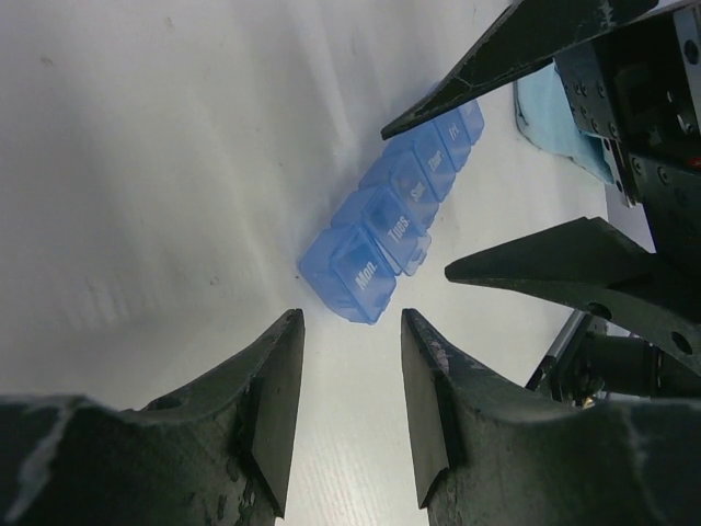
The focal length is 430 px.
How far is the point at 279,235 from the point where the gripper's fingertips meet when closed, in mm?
51

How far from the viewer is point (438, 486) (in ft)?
0.270

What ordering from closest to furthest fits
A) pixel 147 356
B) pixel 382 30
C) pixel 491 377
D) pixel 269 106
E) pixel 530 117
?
pixel 491 377 → pixel 147 356 → pixel 269 106 → pixel 382 30 → pixel 530 117

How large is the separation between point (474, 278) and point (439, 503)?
5.06 inches

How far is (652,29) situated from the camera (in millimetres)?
122

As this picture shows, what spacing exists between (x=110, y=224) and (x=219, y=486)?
0.324ft

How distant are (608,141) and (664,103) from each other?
3.7cm

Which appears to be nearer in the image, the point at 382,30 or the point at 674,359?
the point at 382,30

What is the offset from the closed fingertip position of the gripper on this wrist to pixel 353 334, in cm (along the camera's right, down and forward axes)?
(0.0, 1.6, 6.0)

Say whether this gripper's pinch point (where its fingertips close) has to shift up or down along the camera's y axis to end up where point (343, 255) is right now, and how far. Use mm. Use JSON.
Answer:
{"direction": "up", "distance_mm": 22}

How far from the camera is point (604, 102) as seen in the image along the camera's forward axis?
0.145 meters

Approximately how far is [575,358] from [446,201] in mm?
272

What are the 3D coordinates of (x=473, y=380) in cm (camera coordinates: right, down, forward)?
(2.3, 2.3, 8.4)

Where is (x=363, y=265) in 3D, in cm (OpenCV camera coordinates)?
(0.2, 0.1, 18.1)

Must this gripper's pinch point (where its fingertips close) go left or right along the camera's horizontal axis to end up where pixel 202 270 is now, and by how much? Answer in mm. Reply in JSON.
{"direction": "left", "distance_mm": 53}

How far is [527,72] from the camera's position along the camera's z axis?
135mm

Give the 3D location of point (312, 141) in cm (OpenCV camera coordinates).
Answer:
(-2.0, -5.4, 19.4)

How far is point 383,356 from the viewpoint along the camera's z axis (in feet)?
0.743

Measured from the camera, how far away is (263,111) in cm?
17.4

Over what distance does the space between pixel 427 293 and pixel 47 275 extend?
0.634 ft

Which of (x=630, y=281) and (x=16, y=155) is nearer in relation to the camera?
(x=16, y=155)

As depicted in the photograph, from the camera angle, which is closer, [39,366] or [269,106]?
[39,366]

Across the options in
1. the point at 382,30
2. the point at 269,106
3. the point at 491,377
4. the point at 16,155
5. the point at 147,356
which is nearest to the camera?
the point at 491,377

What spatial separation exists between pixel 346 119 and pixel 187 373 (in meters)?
0.137

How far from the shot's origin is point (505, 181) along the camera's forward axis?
1.167 ft

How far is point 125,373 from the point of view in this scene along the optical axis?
13.1 centimetres

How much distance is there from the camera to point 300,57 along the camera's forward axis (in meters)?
0.190
